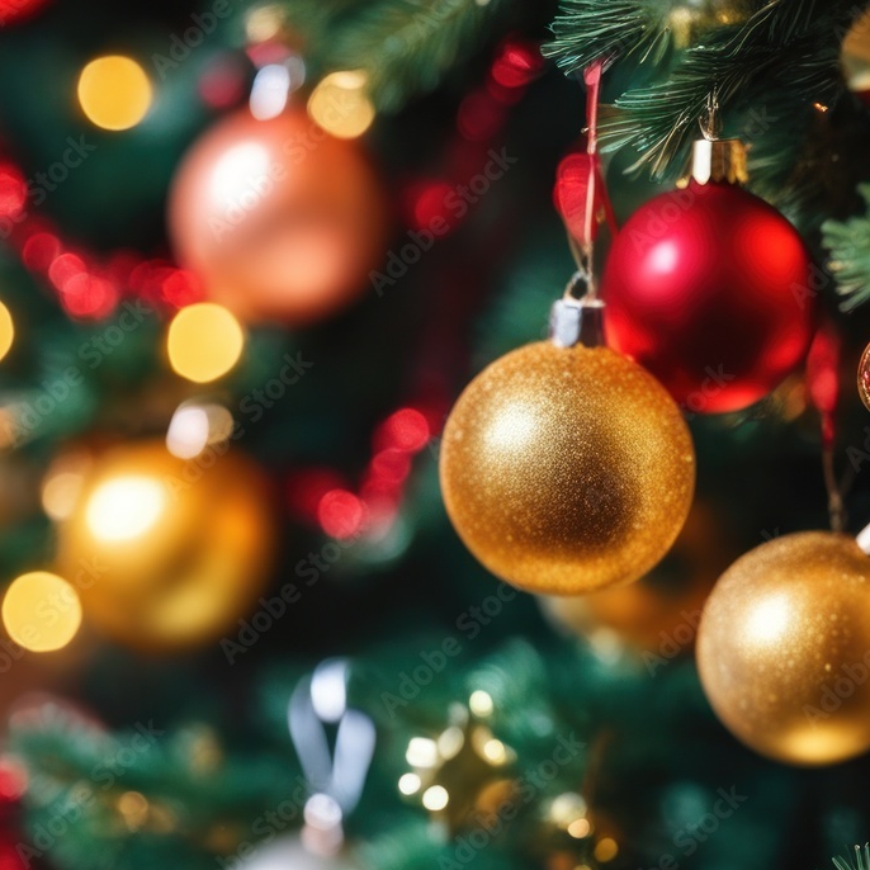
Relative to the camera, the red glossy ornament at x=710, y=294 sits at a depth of 47.5 centimetres.
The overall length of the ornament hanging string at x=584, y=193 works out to 6.3 centimetres.
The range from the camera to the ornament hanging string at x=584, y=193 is 52.5 centimetres.
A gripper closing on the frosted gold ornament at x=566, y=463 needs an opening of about 6.3 centimetres.
